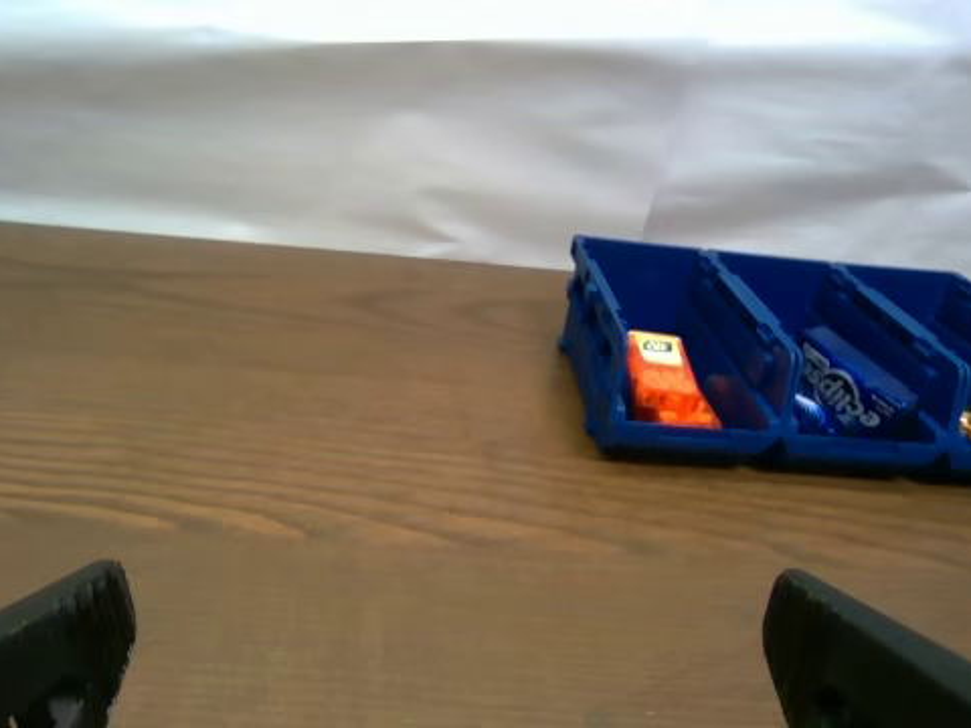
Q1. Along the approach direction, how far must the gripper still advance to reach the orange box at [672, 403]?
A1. Approximately 277 mm.

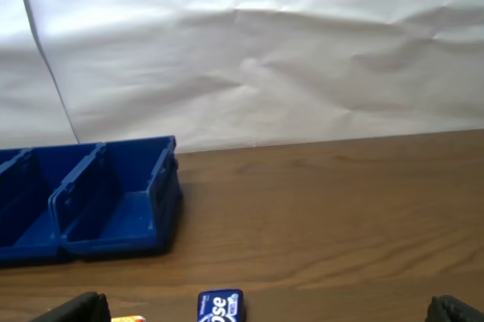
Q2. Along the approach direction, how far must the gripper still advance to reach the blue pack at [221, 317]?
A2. Approximately 111 mm.

